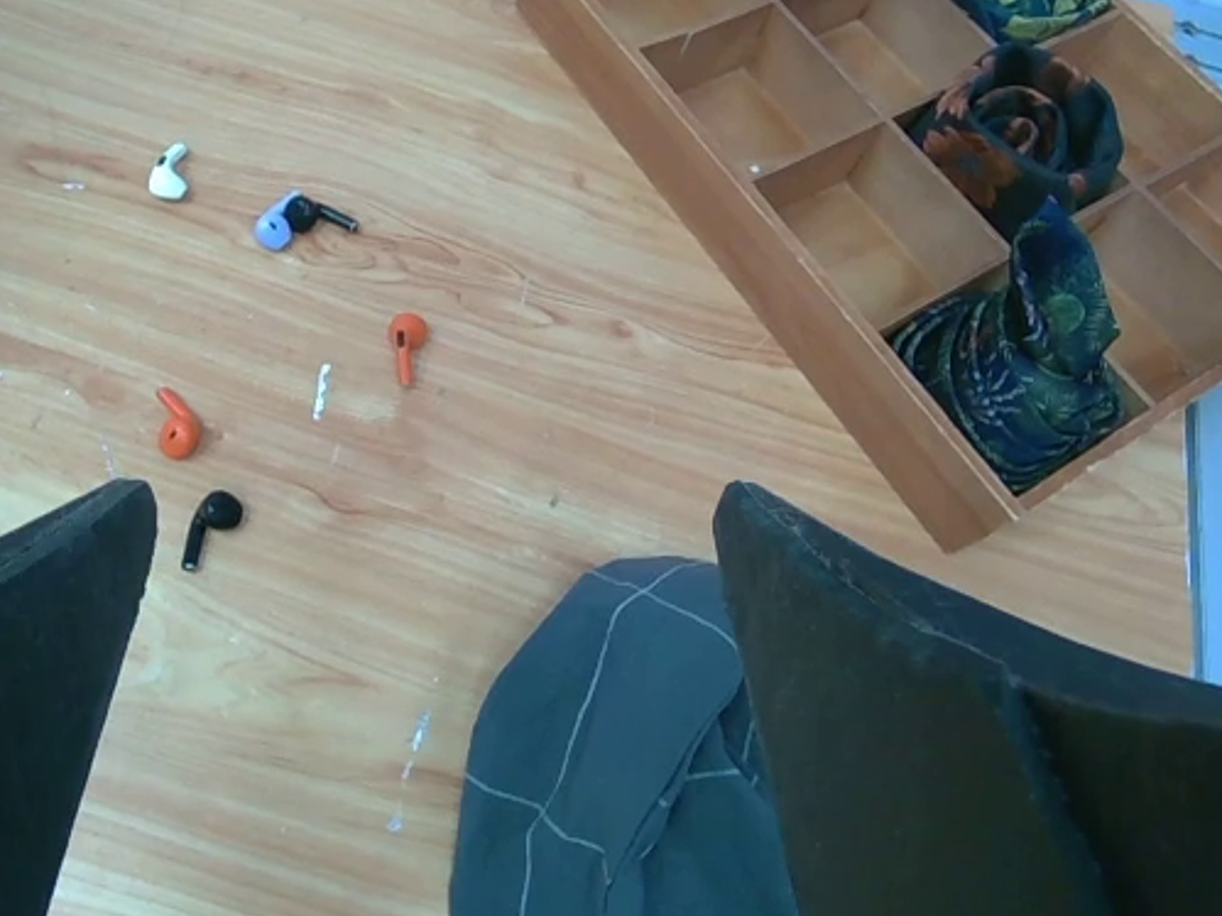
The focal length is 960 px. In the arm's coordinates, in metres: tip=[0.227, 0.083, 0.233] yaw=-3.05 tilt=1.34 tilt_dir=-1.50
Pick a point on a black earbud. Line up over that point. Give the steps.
Black earbud: at (221, 513)
Where the gripper would land: (395, 715)
Gap right in the image ≈ -0.071 m
Gap up in the image ≈ 0.073 m
Image right, in the arm's axes = (cos(yaw), sin(yaw)) = (cos(-3.05), sin(-3.05)) = (-0.996, -0.091)
Image up, in the arm's axes = (-sin(yaw), cos(yaw)) = (0.091, -0.996)
Move = gap right × image right + gap up × image up = -0.071 × (-0.996, -0.091) + 0.073 × (0.091, -0.996) = (0.077, -0.066) m
Goal = tip + move = (0.227, 0.083) + (0.077, -0.066) = (0.304, 0.017) m
Length of the move = √(0.077² + (-0.066)²) = 0.101 m
Lined up to begin with (within 0.02 m)? 0.101 ≥ 0.02, so no
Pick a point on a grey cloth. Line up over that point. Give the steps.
Grey cloth: at (618, 807)
Where the gripper would land: (395, 715)
Gap right in the image ≈ 0.069 m
Gap up in the image ≈ -0.033 m
Image right, in the arm's axes = (cos(yaw), sin(yaw)) = (cos(-3.05), sin(-3.05)) = (-0.996, -0.091)
Image up, in the arm's axes = (-sin(yaw), cos(yaw)) = (0.091, -0.996)
Move = gap right × image right + gap up × image up = 0.069 × (-0.996, -0.091) + (-0.033) × (0.091, -0.996) = (-0.072, 0.027) m
Goal = tip + move = (0.227, 0.083) + (-0.072, 0.027) = (0.155, 0.110) m
Length of the move = √((-0.072)² + 0.027²) = 0.077 m
Lined up to begin with (within 0.02 m)? 0.077 ≥ 0.02, so no
